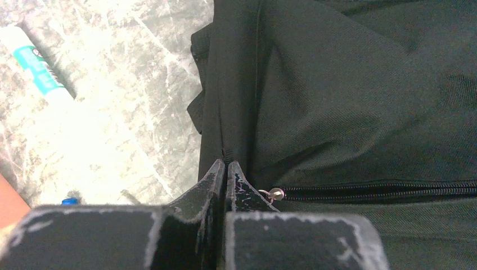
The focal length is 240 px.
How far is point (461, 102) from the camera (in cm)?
17.3
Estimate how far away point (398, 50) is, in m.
0.16
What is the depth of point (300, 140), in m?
0.18
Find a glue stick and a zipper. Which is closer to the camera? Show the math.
Glue stick: pixel (15, 40), depth ≈ 22.7 cm
Zipper: pixel (390, 192), depth ≈ 18.7 cm
Compare the depths: 18.7 < 22.7
Closer: zipper
